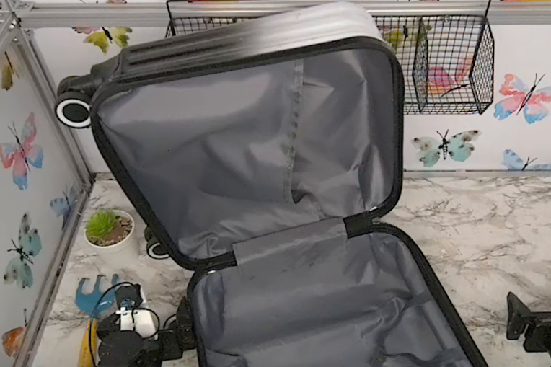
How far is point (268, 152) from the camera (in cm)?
78.2
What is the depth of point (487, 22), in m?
0.928
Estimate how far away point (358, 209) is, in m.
1.008
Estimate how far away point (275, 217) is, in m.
0.989
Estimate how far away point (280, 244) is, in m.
0.957
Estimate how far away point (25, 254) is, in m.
1.058
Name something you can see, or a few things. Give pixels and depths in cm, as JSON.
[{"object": "black white space suitcase", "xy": [332, 344], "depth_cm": 94.9}]
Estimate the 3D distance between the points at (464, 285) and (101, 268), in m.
0.711
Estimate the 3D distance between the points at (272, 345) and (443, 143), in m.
0.599
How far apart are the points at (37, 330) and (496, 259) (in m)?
0.907
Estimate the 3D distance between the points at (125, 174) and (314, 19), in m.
0.335
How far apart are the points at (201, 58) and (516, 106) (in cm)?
73.1
